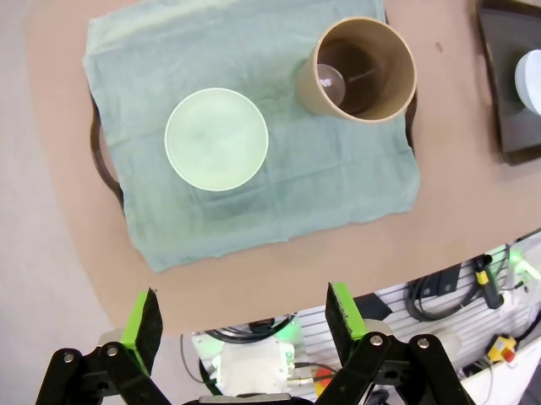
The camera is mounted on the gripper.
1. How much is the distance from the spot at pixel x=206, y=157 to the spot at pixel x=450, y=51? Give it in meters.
0.385 meters
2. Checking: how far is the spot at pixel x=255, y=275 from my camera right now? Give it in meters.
0.439 meters
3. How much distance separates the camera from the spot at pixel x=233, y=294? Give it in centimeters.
44.6 centimeters
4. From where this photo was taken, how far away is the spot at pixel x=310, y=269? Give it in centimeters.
44.1 centimeters
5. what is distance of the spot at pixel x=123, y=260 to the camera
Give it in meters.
0.424 meters
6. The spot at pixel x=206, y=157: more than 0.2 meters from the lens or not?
yes
